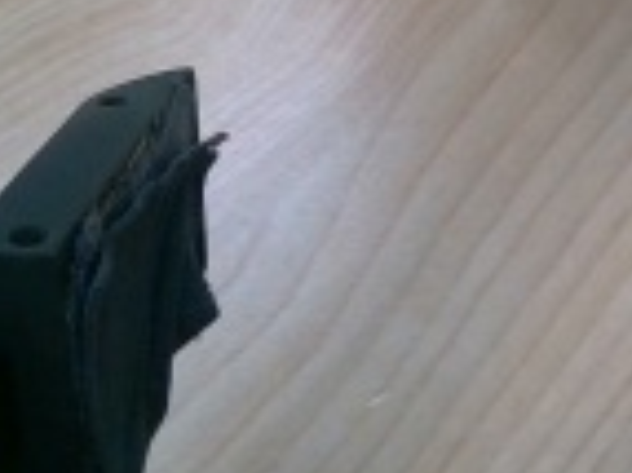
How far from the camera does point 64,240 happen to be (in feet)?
0.239

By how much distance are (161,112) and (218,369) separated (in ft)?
0.257

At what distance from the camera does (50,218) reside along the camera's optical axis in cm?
7.5

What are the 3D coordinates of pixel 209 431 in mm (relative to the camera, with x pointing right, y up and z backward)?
(-17, -31, -163)

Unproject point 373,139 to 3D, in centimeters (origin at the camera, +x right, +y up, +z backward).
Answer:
(1.1, 1.8, -17.8)

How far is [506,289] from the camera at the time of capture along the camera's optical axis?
0.172m

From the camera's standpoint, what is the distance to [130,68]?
17.9 centimetres

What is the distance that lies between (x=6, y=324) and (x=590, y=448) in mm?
119

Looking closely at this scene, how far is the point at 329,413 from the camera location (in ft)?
0.540

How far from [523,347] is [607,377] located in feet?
0.052

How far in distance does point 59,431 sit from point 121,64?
114mm

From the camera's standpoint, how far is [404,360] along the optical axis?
16.8cm

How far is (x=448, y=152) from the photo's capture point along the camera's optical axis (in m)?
0.178

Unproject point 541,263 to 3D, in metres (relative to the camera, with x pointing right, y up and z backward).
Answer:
(0.041, -0.005, -0.174)

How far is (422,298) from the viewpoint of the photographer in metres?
0.171

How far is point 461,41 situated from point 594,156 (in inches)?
1.34

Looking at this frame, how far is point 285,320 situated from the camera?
168 mm

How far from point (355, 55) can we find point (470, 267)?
0.046 metres
